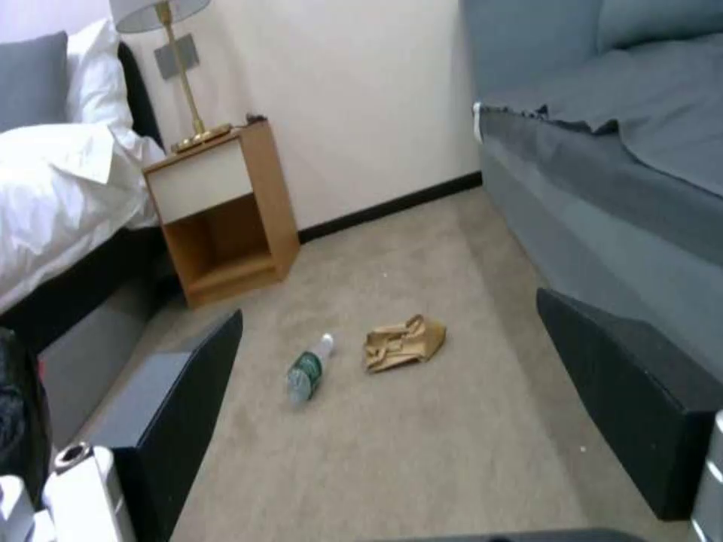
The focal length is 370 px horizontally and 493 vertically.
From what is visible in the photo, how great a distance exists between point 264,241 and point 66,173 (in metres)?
0.730

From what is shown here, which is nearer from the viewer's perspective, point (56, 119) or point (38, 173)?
point (38, 173)

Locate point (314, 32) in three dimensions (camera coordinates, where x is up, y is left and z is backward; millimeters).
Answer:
(684, 180, -1448)

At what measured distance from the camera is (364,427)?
0.689 m

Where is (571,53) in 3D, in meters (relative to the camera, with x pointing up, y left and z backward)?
(0.527, -0.695, -1.213)

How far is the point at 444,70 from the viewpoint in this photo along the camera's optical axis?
145.1cm

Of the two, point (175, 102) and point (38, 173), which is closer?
point (38, 173)

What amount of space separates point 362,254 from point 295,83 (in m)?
0.609

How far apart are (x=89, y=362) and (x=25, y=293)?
0.252m

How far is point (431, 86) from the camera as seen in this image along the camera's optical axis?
1470 mm

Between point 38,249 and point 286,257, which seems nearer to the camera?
point 38,249

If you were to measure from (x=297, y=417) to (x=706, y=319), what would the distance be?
2.136ft

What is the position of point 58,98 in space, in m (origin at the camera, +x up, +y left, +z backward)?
(0.436, 1.048, -1.282)

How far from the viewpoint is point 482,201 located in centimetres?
141.0

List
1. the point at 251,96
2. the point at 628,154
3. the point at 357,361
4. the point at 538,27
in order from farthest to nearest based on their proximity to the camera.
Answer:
the point at 251,96 → the point at 538,27 → the point at 357,361 → the point at 628,154

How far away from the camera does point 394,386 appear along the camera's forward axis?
2.462 ft

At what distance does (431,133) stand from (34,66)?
4.641ft

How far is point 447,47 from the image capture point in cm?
142.7

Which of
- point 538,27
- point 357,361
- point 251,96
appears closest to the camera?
point 357,361

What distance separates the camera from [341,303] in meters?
1.111

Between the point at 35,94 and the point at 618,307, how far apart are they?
1.664 metres

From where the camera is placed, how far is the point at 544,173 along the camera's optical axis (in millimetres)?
632

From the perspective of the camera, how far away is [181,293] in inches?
65.98
